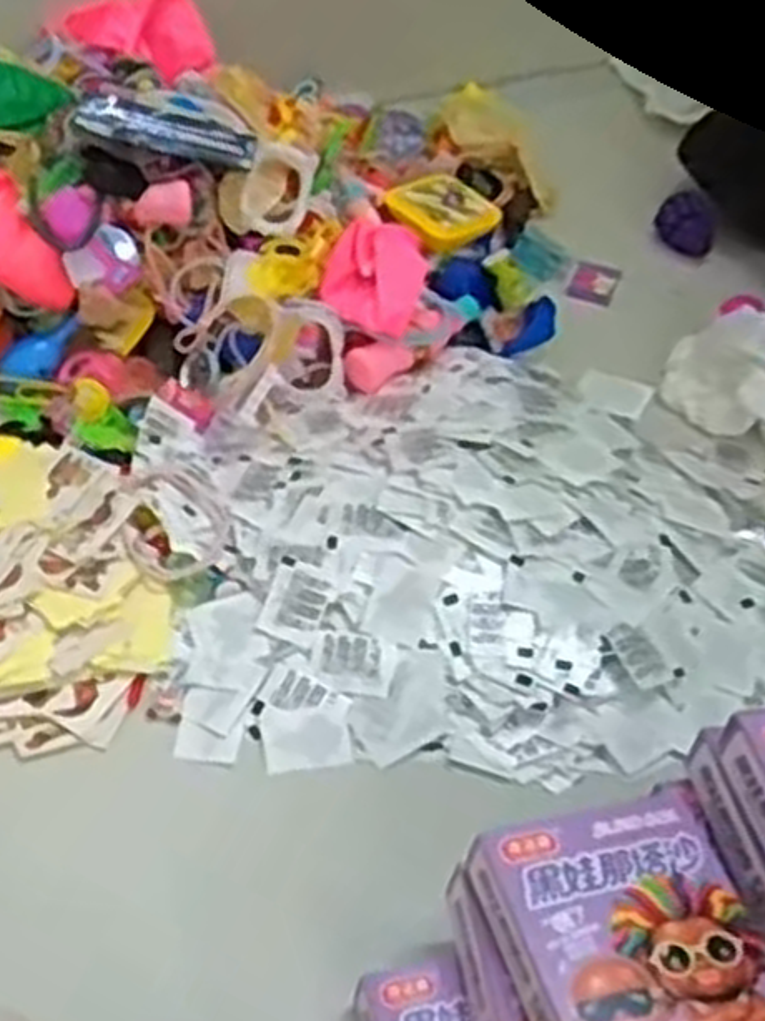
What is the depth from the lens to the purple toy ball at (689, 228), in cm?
62.8
